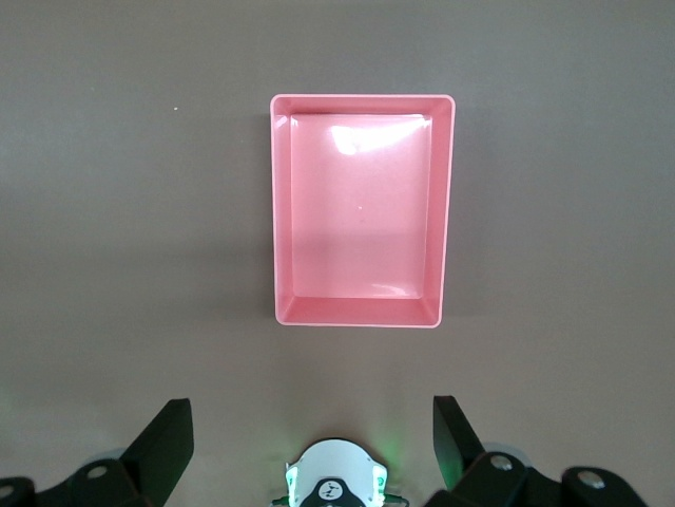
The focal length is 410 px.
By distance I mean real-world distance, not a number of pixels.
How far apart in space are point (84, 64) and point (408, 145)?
20.28 inches

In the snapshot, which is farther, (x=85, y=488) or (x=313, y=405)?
(x=313, y=405)

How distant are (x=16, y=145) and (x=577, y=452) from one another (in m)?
1.100

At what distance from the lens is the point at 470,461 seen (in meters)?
0.113

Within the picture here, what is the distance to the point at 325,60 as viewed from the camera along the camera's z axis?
0.609 metres

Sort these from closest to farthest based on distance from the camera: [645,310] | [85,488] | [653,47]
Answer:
[85,488] < [653,47] < [645,310]

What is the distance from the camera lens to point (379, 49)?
0.603 metres

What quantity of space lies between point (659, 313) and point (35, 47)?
3.554 ft

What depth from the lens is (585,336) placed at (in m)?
0.687

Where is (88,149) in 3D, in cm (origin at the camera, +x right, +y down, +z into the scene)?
(-40.5, -17.0, 65.1)

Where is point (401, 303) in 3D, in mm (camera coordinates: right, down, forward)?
(101, 79, 669)

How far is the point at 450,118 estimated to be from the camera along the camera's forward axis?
1.748 feet

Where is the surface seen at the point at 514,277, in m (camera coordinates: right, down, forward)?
(0.287, 0.036, 0.670)

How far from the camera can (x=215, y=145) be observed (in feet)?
2.109

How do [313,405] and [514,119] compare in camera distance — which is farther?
[313,405]

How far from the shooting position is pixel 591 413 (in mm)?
718

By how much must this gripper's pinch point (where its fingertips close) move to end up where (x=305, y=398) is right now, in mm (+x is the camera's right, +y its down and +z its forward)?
(-51, 198, 569)

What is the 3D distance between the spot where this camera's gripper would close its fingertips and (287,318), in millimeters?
455

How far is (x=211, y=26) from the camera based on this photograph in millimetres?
606

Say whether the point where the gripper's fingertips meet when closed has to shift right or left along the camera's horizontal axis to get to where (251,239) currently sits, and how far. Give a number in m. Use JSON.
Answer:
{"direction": "left", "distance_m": 0.134}

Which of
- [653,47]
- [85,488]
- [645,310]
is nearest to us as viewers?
[85,488]

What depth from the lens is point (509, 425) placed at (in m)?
0.730

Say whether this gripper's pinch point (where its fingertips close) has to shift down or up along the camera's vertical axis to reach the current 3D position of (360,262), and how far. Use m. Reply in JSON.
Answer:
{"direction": "up", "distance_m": 0.048}

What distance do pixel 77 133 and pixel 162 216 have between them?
184mm

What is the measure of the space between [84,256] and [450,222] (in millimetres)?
616

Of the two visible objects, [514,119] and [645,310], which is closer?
[514,119]

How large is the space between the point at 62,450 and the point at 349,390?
57.1 centimetres
